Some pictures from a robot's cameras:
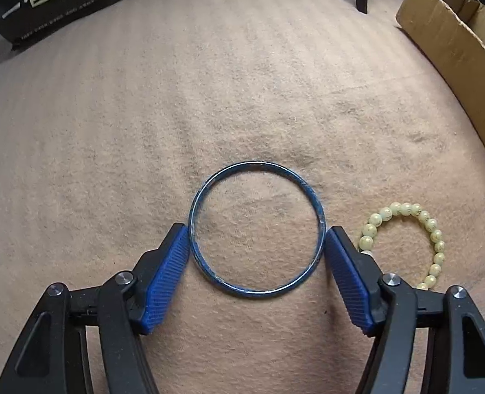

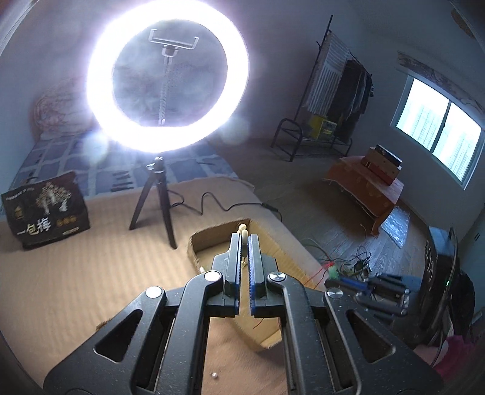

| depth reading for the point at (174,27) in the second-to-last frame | 6.8 inches. |
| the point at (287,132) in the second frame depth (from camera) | 73.8 inches. |
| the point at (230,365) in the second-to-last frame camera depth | 4.1 inches. |
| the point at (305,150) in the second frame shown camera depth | 92.9 inches. |
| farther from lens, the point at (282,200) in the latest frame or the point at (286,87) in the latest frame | The point at (286,87) in the latest frame. |
